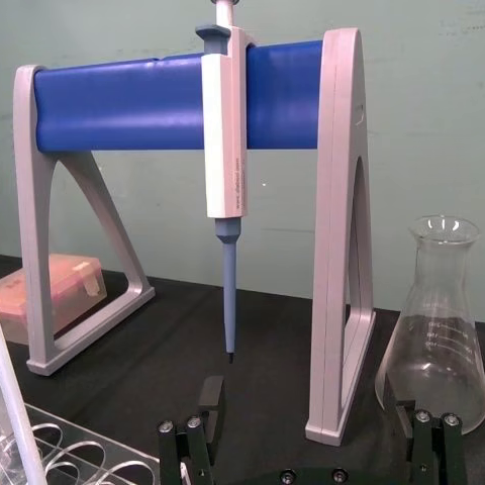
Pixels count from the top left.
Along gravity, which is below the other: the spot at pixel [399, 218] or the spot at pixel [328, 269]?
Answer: It's the spot at pixel [399, 218].
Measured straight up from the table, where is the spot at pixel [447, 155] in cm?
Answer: Its height is 10.8cm.
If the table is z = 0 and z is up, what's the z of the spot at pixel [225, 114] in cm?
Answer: It's 22.9cm up.
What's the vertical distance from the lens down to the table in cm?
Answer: It's 25.7cm up.
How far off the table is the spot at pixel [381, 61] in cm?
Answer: It's 24.2cm up.
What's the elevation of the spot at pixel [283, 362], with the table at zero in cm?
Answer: It's 0.0cm up.
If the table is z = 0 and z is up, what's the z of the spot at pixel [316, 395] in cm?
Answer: Its height is 4.0cm.
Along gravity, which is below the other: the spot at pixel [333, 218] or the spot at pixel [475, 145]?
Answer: It's the spot at pixel [475, 145].
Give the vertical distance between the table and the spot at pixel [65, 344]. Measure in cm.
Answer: Its height is 1.7cm.
